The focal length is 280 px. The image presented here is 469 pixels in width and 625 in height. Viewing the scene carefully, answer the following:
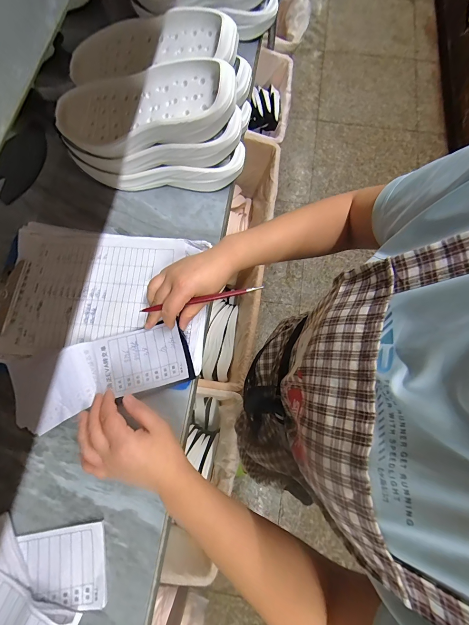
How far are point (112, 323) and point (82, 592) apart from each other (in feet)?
1.050

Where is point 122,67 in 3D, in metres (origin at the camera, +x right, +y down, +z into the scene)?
(-0.179, -0.393, 0.446)

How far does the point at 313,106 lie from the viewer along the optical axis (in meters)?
1.836

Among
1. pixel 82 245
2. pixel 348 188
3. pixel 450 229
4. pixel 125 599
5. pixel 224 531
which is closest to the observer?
pixel 450 229

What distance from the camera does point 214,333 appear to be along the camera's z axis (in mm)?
1042

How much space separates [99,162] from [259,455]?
55.9 centimetres

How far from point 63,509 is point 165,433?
17.5 cm

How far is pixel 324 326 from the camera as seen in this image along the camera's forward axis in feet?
0.847

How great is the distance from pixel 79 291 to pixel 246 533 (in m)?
0.379

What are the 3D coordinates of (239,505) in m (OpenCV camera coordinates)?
(0.006, 0.214, 0.308)

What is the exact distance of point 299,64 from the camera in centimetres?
195.6

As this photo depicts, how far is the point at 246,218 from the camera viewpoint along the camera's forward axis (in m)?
1.330

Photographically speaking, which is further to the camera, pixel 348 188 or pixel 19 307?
pixel 348 188

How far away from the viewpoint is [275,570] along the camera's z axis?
0.871 feet

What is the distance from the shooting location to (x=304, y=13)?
134.3cm

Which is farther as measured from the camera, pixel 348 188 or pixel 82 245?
pixel 348 188

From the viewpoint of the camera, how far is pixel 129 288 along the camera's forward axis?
0.419 m

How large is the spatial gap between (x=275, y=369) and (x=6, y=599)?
42.3 centimetres

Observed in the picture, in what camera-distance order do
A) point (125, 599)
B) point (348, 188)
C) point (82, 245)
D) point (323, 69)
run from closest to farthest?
1. point (125, 599)
2. point (82, 245)
3. point (348, 188)
4. point (323, 69)

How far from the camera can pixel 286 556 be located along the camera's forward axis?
0.908 feet

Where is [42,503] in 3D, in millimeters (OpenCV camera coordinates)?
(-242, 242, 351)

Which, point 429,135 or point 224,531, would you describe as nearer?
point 224,531

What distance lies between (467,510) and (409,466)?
32 millimetres
